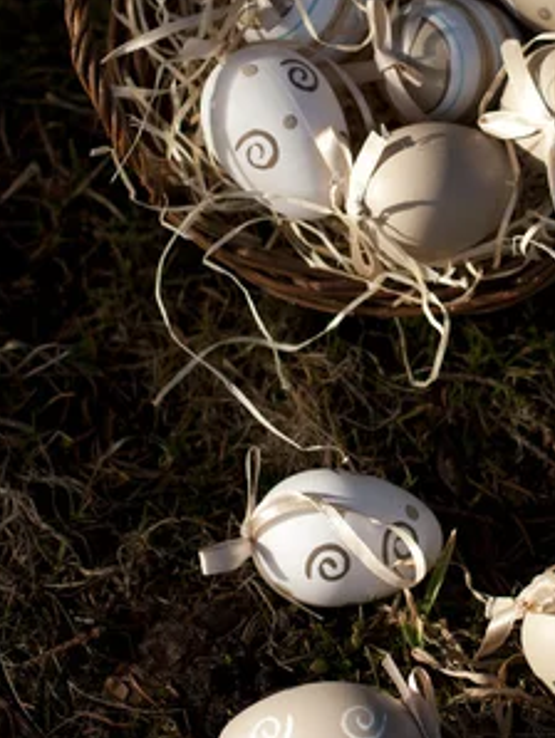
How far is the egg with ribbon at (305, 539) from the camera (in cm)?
215.2
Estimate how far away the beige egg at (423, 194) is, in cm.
214.8
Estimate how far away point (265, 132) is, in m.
2.180
